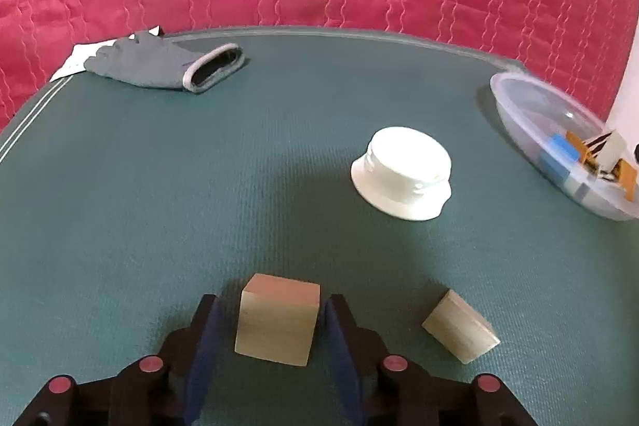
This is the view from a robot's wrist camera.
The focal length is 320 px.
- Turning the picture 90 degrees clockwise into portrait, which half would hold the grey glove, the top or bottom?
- Top.
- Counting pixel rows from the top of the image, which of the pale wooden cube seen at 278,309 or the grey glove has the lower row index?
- The grey glove.
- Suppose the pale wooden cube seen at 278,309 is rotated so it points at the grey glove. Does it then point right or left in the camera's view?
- Left.
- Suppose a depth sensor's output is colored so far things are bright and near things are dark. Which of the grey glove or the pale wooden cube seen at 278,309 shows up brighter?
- The grey glove.
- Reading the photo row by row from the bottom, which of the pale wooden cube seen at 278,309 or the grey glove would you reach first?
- The pale wooden cube.
